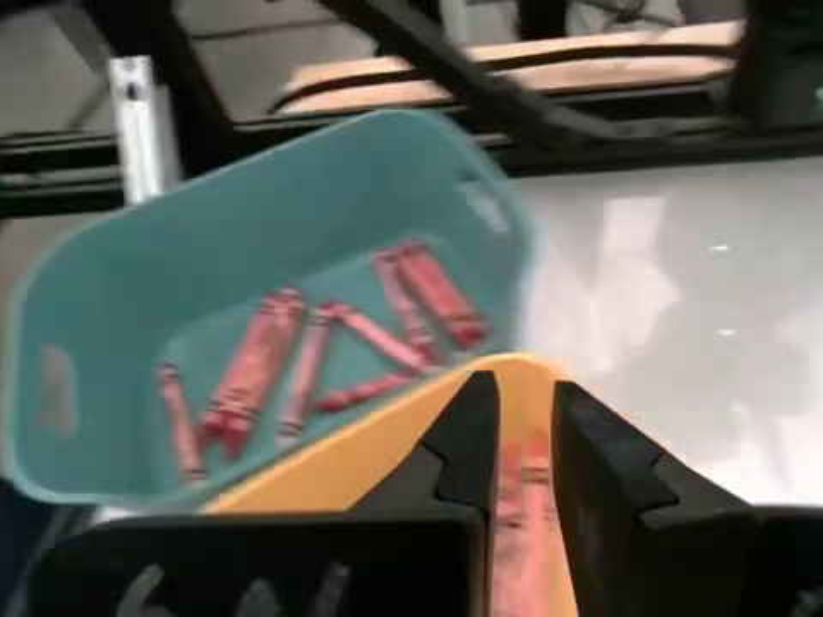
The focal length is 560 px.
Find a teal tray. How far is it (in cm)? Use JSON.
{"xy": [136, 299], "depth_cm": 27.5}
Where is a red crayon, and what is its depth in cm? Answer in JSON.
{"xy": [186, 451], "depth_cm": 25.1}
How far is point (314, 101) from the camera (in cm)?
42.8
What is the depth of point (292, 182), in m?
0.282
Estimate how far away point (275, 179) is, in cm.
27.7
